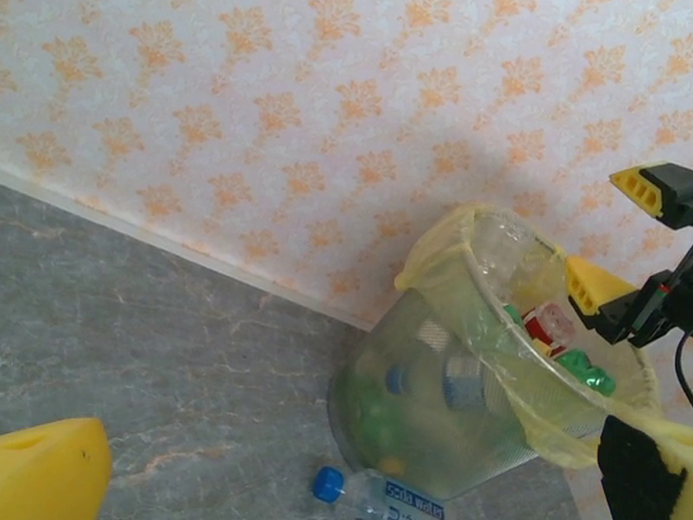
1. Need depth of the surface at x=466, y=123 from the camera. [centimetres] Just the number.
60.5
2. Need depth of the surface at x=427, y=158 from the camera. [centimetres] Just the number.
63.2
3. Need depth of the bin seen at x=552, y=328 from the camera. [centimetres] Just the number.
57.8
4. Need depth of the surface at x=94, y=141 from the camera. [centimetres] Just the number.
58.7
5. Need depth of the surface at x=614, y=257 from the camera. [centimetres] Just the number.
76.4
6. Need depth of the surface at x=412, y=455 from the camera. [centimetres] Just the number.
53.8
